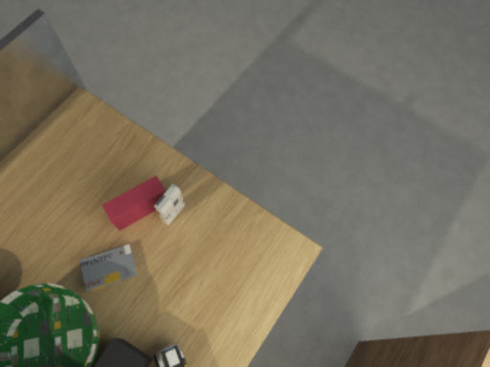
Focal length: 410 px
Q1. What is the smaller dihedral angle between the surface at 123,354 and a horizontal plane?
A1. 0°

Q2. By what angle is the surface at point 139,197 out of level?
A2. 1°

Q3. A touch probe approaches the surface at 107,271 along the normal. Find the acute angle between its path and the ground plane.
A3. 90°

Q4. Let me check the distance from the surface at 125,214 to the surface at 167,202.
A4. 10.0 cm

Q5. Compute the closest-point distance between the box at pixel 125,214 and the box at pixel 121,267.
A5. 3.9 cm

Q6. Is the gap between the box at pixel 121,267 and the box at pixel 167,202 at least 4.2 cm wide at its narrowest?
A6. yep

